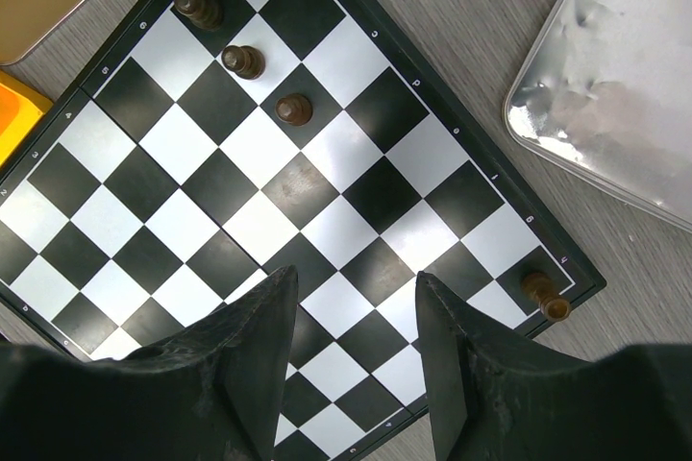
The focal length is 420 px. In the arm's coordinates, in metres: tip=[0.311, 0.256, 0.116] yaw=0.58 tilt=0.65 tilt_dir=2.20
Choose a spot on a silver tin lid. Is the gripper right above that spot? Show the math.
Silver tin lid: pixel (654, 116)
Where the gripper would land: (361, 226)
Offset right in the image ≈ 0.159 m
Offset up in the image ≈ 0.062 m
Image right, in the arm's axes = (cos(yaw), sin(yaw)) = (cos(0.58), sin(0.58)) = (0.836, 0.548)
Image up, in the arm's axes = (-sin(yaw), cos(yaw)) = (-0.548, 0.836)
Move = offset right × image right + offset up × image up = 0.159 × (0.836, 0.548) + 0.062 × (-0.548, 0.836) = (0.099, 0.139) m
Goal = tip + move = (0.311, 0.256) + (0.099, 0.139) = (0.410, 0.395) m
Distance to move = √(0.099² + 0.139²) = 0.171 m
Lined up (within 0.02 m)? 0.171 ≥ 0.02, so no
